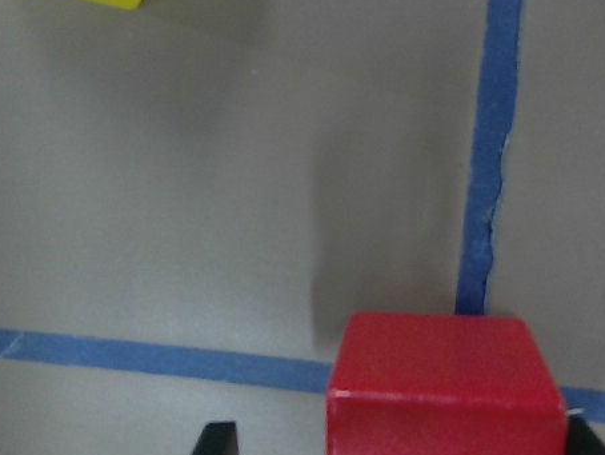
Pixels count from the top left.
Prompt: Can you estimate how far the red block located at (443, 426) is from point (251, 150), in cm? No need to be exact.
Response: My estimate is 9 cm.

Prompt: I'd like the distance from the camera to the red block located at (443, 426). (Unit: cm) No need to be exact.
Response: The red block located at (443, 426) sits about 13 cm away.

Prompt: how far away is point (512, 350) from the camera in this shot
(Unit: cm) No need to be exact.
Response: 15 cm, roughly.

